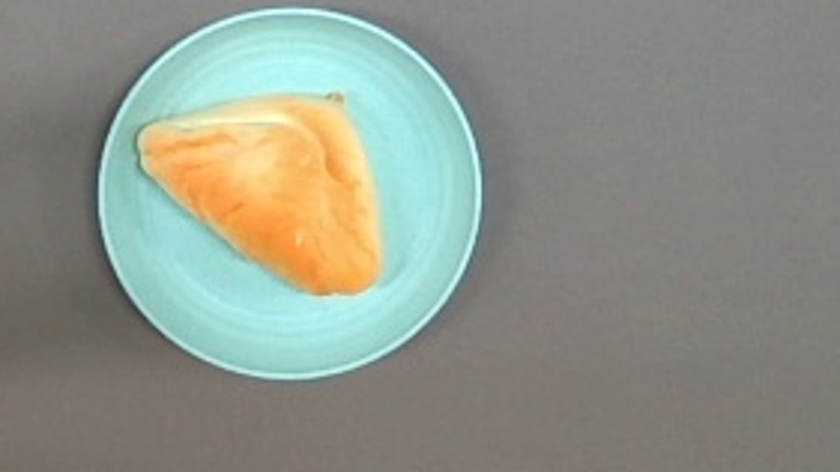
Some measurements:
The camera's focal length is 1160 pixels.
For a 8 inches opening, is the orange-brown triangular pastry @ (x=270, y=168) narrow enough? yes
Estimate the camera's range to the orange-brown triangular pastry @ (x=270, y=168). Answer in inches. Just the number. 22.5
